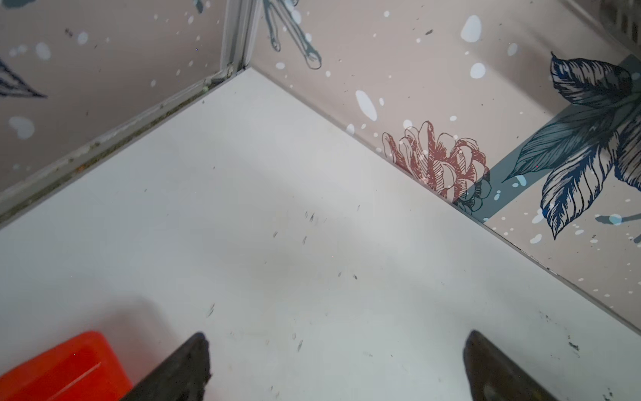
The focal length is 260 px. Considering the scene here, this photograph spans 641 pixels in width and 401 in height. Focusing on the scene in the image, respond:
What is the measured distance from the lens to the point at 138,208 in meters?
0.292

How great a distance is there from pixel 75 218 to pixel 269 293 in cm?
20.2

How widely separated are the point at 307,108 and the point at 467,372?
1.564 ft

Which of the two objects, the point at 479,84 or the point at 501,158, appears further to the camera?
the point at 501,158

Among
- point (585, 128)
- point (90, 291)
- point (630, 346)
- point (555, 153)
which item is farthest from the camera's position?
point (630, 346)

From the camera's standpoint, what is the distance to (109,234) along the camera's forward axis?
268mm

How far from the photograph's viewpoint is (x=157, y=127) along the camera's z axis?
35.4cm

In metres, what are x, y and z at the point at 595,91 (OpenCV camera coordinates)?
(0.428, -0.159, 0.371)

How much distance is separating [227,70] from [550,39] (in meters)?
0.556

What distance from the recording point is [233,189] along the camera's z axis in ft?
1.146

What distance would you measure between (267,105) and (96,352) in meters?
0.384

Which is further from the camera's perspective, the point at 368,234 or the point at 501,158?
the point at 501,158

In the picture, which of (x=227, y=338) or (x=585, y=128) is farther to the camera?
(x=585, y=128)

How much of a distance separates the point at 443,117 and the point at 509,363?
1.576 ft

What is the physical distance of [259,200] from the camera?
35.6 centimetres

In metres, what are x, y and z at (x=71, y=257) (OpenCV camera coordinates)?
(-0.226, 0.048, 0.248)

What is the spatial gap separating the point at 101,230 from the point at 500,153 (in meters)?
0.615

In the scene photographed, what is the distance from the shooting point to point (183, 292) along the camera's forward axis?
26.7 cm

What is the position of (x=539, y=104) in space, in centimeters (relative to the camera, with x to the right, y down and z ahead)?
(37.0, -15.1, 40.7)

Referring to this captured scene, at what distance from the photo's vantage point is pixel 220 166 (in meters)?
0.360

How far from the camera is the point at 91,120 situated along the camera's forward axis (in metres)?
0.343

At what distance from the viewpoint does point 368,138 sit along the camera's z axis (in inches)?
21.73

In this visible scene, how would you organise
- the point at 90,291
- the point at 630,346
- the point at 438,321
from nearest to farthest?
the point at 90,291, the point at 438,321, the point at 630,346
